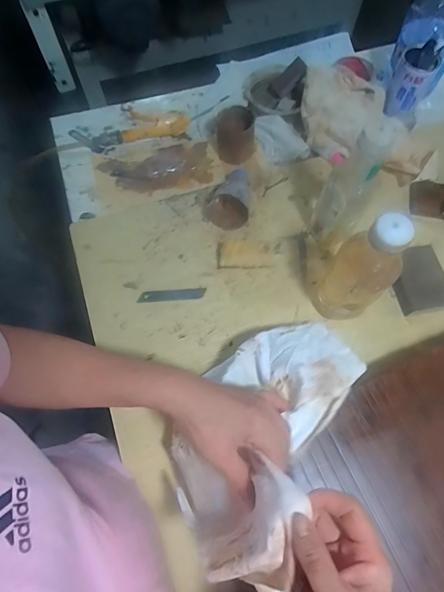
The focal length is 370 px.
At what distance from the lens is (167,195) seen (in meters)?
0.64

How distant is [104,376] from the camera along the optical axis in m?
0.35

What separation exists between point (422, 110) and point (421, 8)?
0.17m

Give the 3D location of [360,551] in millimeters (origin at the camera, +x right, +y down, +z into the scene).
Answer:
(100, 185, 268)

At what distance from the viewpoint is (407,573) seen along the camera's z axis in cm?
38.2

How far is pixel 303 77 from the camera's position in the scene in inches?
27.45

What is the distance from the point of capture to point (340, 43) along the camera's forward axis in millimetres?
793

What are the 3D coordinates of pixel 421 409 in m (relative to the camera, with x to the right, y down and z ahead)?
(0.238, 0.135, 0.442)

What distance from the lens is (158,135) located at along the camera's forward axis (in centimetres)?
68.6

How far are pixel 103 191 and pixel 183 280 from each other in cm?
23.3

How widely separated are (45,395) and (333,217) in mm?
422

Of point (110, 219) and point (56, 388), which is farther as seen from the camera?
point (110, 219)

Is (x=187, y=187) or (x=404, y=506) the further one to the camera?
(x=187, y=187)

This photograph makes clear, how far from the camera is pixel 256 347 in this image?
471 mm

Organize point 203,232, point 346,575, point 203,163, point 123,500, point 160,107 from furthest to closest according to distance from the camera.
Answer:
1. point 160,107
2. point 203,163
3. point 203,232
4. point 123,500
5. point 346,575

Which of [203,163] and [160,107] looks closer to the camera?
[203,163]

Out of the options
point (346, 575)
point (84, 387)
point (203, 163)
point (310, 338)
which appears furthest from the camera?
point (203, 163)

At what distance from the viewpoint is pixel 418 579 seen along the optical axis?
1.246 feet

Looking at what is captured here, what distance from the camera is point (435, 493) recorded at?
40.7cm

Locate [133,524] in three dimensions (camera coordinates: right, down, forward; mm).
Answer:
(-90, 233, 378)

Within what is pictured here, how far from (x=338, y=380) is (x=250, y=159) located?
424 mm

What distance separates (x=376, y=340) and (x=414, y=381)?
0.10m

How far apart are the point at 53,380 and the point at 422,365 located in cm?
42.0
